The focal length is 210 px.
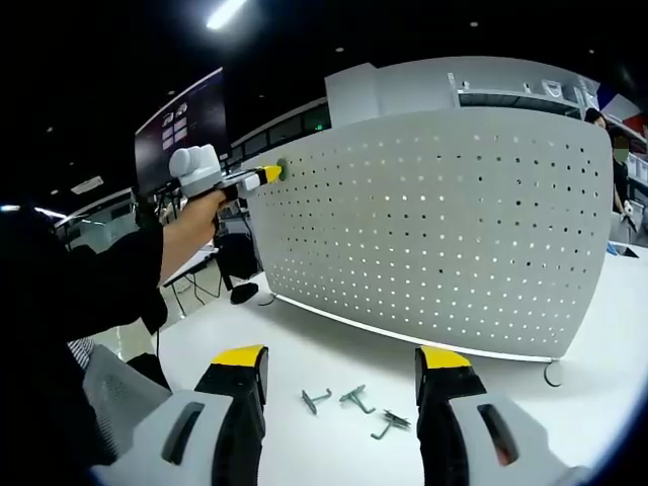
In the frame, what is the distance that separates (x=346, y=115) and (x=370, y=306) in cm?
288.0

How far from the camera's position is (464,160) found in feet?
0.685

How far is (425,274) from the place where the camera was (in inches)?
11.64

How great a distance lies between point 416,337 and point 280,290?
0.362 metres

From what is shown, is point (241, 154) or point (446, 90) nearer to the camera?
point (446, 90)

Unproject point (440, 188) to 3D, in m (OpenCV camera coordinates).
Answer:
(0.132, -0.075, 0.240)

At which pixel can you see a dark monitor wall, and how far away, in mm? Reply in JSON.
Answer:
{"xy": [182, 127], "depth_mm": 529}

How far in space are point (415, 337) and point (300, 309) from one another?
0.936 feet

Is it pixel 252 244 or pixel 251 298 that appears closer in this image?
pixel 251 298

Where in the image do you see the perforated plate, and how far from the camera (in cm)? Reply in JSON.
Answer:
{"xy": [435, 223], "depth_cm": 26.1}

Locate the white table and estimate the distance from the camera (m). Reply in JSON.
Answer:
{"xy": [304, 354], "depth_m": 0.363}

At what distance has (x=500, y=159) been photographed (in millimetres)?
180

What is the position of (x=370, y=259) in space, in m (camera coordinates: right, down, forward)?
(0.054, 0.019, 0.345)

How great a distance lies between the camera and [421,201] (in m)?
0.262

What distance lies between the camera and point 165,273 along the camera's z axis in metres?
0.227

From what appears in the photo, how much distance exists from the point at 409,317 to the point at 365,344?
0.099m

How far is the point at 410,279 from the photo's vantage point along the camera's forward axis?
12.35 inches

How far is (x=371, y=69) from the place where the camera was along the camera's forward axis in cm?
210.2

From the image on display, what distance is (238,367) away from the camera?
0.263 feet

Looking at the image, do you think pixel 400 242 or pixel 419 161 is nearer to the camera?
pixel 419 161
